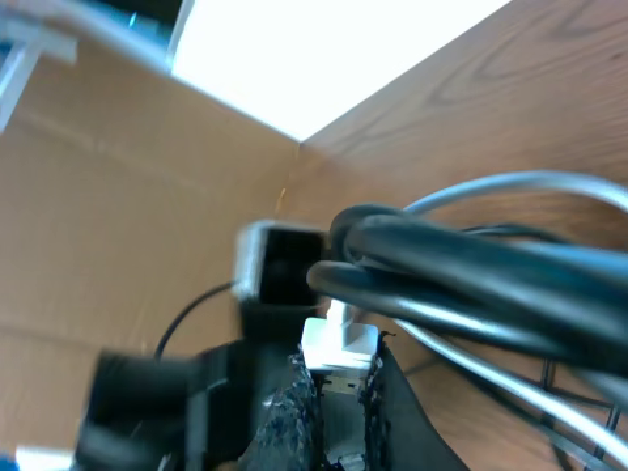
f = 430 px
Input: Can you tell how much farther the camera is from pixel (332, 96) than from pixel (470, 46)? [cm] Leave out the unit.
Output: 28.5
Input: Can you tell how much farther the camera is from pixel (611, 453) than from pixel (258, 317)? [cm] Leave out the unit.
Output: 5.3
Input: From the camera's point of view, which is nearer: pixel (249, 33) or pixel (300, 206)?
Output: pixel (249, 33)
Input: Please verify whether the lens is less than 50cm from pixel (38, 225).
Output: no
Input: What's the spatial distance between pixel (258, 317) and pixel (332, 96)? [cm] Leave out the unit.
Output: 73.5
